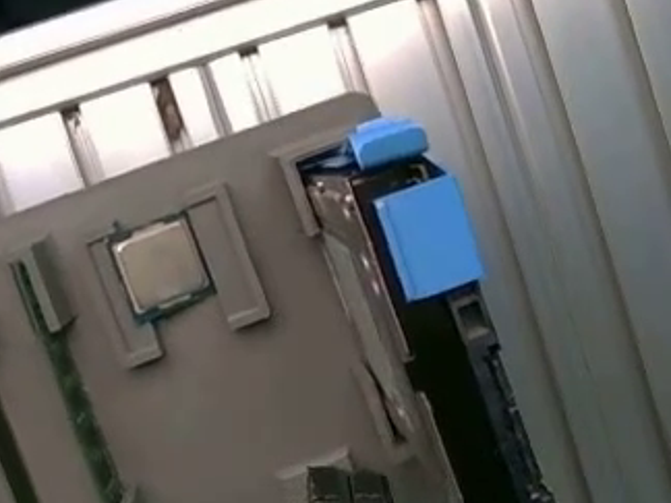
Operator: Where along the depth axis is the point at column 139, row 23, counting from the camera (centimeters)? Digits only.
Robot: 33.5
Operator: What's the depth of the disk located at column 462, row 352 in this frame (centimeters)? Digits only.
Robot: 20.3
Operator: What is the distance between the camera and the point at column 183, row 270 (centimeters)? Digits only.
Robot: 33.5
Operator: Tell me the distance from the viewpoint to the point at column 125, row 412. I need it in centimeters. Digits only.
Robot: 34.6
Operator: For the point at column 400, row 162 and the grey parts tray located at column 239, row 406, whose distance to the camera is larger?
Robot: grey parts tray located at column 239, row 406
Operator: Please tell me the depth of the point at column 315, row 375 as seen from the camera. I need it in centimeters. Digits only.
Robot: 35.1
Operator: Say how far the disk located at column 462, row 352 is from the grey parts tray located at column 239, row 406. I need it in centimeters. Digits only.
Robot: 16.8
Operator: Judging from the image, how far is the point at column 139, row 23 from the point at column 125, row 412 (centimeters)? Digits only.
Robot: 16.4
